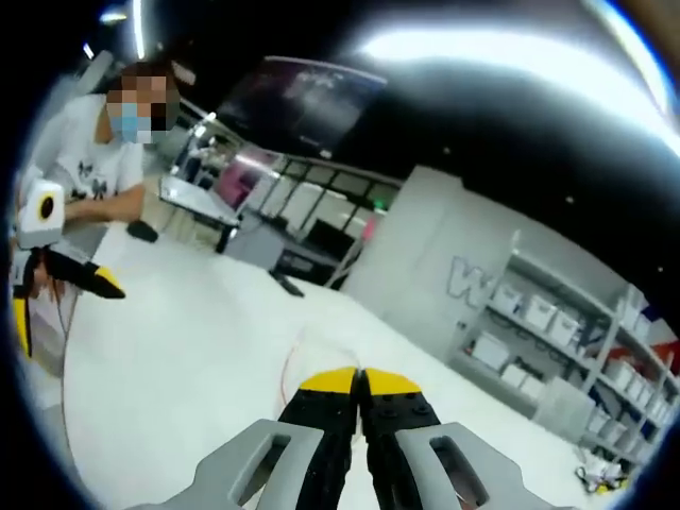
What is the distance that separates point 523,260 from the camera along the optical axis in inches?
68.85

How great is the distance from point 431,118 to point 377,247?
186.6 cm

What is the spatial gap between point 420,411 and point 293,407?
46 millimetres

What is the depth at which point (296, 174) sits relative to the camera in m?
4.784

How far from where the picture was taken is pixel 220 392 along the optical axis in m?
0.215

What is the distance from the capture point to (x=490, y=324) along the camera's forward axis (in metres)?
2.235

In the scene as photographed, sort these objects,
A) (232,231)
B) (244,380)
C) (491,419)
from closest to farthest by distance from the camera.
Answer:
(244,380), (491,419), (232,231)

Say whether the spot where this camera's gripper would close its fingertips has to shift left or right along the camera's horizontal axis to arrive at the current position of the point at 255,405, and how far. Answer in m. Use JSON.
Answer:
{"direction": "left", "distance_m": 0.141}

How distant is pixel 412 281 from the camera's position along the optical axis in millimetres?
2785

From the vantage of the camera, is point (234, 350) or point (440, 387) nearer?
point (234, 350)

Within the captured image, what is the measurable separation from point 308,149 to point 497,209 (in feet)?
9.264

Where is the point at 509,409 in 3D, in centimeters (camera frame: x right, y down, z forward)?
(71.5, 66.9, 68.3)

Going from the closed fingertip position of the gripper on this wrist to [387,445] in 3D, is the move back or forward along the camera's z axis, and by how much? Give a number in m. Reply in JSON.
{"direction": "back", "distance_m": 0.074}

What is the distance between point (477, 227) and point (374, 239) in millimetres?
1414

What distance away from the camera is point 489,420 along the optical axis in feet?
1.684

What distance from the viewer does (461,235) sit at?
2.655 m

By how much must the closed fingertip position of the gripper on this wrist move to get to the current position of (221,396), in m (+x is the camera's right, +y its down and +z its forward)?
(-0.176, 0.111, 0.082)

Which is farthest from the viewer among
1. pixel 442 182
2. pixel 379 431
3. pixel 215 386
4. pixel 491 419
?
pixel 442 182

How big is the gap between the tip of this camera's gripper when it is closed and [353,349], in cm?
52.1

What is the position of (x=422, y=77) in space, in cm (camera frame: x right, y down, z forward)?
(70.9, -193.6, 164.8)

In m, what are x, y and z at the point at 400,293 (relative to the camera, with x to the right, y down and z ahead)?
(0.583, 0.375, 2.784)

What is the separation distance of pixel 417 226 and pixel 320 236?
4.596ft

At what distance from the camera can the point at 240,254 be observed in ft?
8.016

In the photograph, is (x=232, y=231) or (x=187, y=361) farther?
(x=232, y=231)

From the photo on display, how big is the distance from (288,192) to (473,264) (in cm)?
401.0

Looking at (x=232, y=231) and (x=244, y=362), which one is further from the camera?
(x=232, y=231)

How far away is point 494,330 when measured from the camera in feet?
7.176
